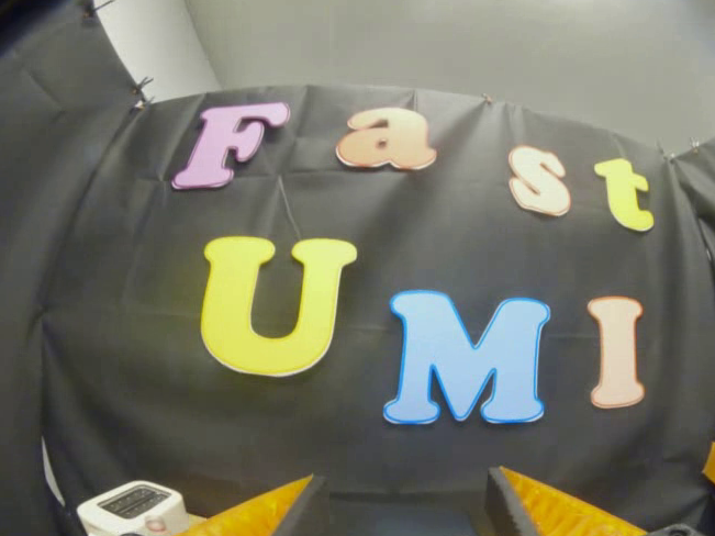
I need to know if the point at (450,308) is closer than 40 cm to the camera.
no
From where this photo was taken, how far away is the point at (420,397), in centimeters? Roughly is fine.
From where the picture was taken, the point at (420,397) is about 67 cm away.
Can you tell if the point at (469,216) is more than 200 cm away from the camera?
no
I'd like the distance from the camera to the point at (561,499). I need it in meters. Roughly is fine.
The camera is separated from the point at (561,499) by 0.09 m.
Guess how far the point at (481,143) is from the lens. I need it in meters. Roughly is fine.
Seen from the camera, the point at (481,143) lies at a depth of 0.91 m.
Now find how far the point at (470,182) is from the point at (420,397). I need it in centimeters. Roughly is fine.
The distance separating the point at (420,397) and the point at (470,182) is roughly 61 cm.
